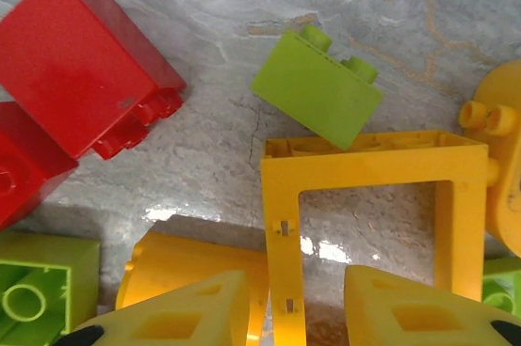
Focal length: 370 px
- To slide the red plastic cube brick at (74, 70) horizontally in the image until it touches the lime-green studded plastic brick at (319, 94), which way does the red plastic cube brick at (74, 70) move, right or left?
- right
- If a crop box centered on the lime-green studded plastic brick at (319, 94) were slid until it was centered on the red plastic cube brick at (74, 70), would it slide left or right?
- left
